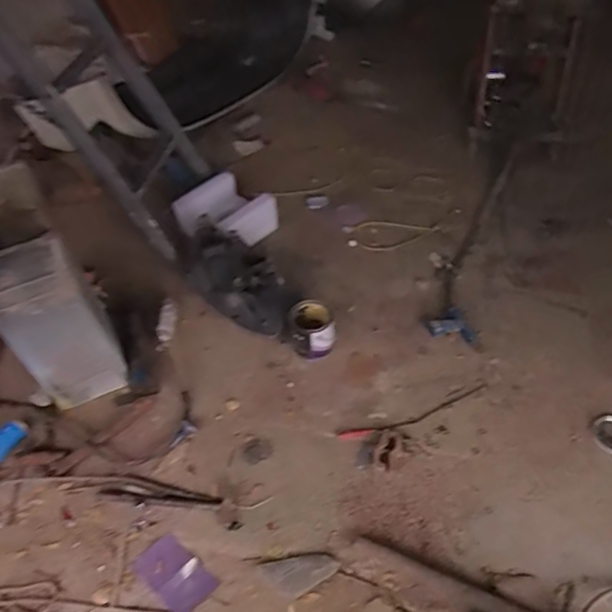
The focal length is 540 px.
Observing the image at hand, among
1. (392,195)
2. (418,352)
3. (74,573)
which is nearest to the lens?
(74,573)

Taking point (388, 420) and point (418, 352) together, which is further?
point (418, 352)

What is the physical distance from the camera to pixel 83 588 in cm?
143.7

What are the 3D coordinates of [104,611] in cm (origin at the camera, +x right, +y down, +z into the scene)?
(-55.2, 83.4, 138.7)

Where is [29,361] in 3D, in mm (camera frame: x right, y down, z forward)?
(-833, 178, 1685)

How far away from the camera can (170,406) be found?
5.917 ft

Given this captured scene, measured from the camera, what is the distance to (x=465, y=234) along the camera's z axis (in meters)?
2.310

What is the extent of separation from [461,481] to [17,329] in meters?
1.373

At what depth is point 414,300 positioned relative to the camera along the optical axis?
205.0 centimetres

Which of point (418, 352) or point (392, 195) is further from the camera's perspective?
point (392, 195)

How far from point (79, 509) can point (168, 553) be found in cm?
32.6

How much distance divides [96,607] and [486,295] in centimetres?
168.2

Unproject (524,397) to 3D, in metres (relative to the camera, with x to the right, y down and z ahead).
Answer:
(0.745, 0.309, 1.747)

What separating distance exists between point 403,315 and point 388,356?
0.192m

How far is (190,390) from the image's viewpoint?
184.2cm

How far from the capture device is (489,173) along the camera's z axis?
8.288 ft

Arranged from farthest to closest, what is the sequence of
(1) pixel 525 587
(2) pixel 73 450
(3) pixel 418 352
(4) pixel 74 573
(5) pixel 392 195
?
(5) pixel 392 195 → (3) pixel 418 352 → (2) pixel 73 450 → (4) pixel 74 573 → (1) pixel 525 587

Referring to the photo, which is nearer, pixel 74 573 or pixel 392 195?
pixel 74 573

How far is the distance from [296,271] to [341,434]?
2.179ft

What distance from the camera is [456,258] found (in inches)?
87.43

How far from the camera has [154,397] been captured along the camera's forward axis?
182.4 centimetres

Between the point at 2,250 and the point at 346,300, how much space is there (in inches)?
42.98

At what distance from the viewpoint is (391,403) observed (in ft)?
5.790
